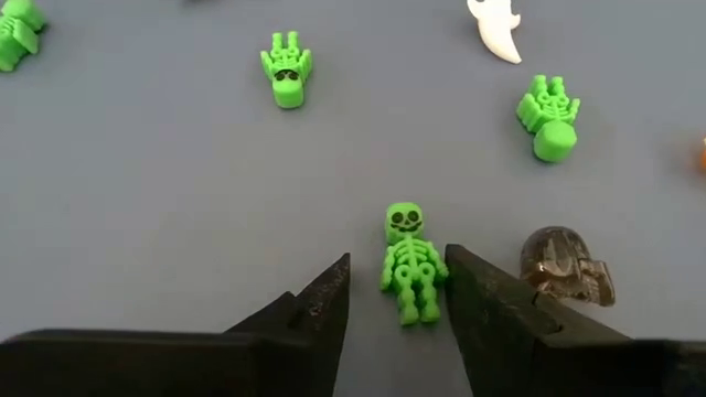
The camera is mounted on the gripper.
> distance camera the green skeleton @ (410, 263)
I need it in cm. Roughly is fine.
10 cm or so.
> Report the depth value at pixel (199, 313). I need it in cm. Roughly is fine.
It's roughly 10 cm from the lens.
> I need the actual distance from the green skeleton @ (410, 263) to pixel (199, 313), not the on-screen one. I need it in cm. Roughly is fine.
Straight line: 6 cm.
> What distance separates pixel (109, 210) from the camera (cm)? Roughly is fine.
Roughly 12 cm.
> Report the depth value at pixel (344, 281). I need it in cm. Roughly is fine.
Approximately 9 cm.
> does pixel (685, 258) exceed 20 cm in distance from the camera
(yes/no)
no
